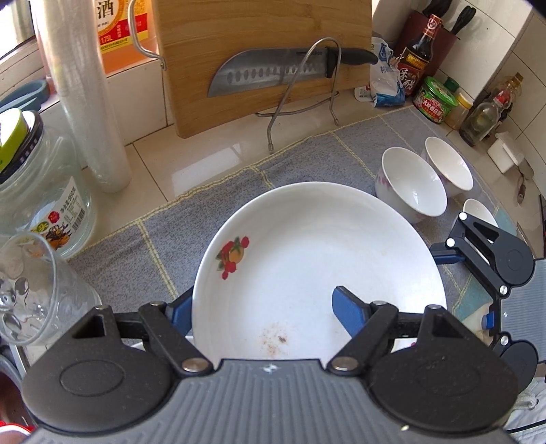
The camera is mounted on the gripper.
1. Please compare the spot at pixel x=337, y=151 and the spot at pixel x=247, y=198 and say which is nearer to the camera.
spot at pixel x=247, y=198
2. Find the depth of the spot at pixel x=213, y=209. Answer in millimeters. Number only.
261
3. Compared to the spot at pixel x=152, y=185, how much farther from the lens is the spot at pixel x=285, y=120 in millimeters? Number only.
91
4. How far are the spot at pixel x=84, y=194 and the spot at pixel x=247, y=198 from each other in millimeters? Number only.
177
5. Checking: how far is the spot at pixel x=84, y=194 from my camera right now in millimeters? Number only.
205
6. Let me know the depth of the spot at pixel x=152, y=98. Answer in millimeters. Number only.
261
